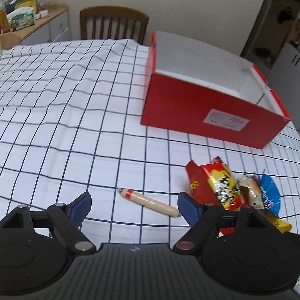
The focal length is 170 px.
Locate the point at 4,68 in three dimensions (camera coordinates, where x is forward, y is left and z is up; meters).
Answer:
(0.341, 0.438, 0.259)

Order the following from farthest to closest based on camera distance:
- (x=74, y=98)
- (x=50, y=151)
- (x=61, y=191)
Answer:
(x=74, y=98) > (x=50, y=151) > (x=61, y=191)

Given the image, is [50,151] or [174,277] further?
[50,151]

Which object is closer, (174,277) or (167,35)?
(174,277)

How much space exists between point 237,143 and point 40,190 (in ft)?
1.200

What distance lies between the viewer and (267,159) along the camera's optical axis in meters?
0.329

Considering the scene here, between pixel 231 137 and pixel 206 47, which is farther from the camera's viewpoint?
pixel 206 47

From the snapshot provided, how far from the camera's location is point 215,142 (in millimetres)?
319

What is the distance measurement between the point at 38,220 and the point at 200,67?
1.508 feet

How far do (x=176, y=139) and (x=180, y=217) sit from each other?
13.4 centimetres

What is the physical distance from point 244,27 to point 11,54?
141.6 centimetres

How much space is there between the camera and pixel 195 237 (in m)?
0.066

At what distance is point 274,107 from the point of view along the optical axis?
294mm

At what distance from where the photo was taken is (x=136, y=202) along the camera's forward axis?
22.3 cm

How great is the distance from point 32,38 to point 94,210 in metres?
0.751

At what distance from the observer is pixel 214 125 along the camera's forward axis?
28.7cm

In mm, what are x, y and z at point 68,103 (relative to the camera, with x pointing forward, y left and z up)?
(296, 154, 90)

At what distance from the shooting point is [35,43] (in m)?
0.534

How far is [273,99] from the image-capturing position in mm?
297

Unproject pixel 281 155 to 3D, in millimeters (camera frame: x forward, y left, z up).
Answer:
(352, -343, -11)

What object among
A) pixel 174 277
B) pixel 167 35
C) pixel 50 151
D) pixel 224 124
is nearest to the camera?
pixel 174 277

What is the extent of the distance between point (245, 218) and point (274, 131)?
0.977ft

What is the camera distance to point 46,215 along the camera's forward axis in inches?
3.13
